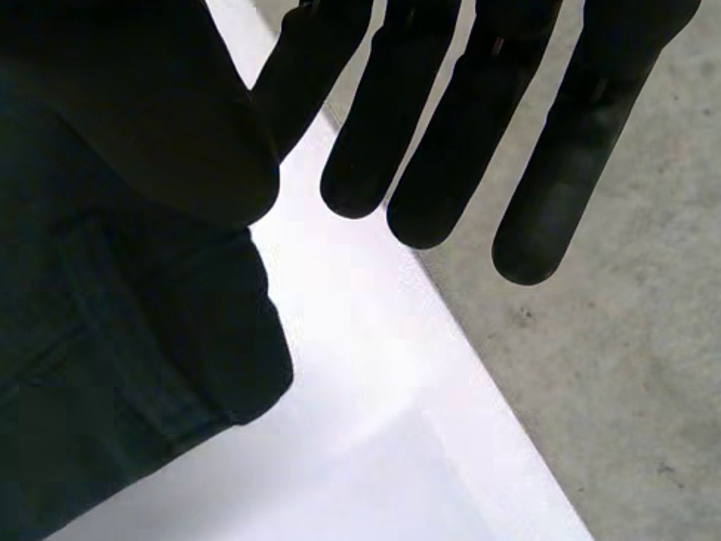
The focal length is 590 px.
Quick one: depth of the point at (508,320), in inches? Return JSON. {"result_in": 26.2}
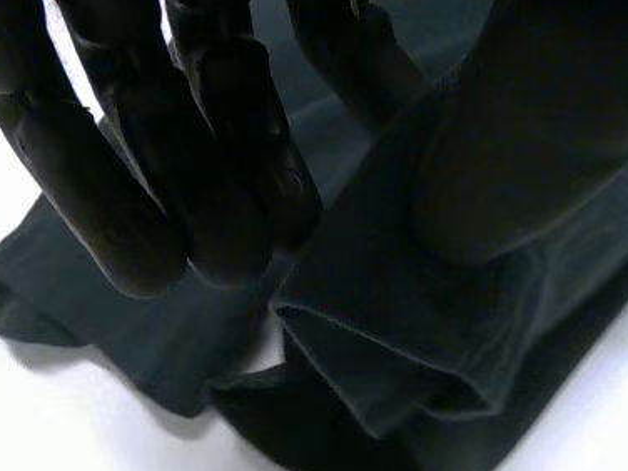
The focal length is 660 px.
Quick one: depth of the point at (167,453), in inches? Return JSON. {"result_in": 11.0}
